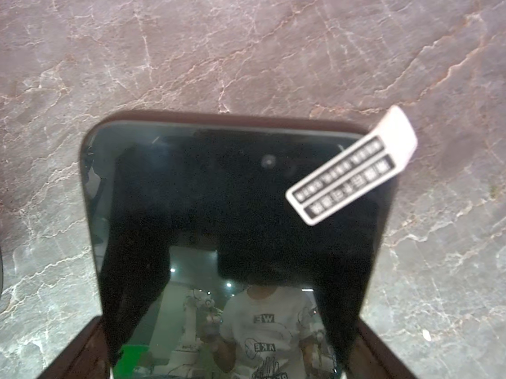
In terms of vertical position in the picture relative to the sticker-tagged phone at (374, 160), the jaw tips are further down.
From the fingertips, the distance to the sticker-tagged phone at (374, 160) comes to 6.8 cm.
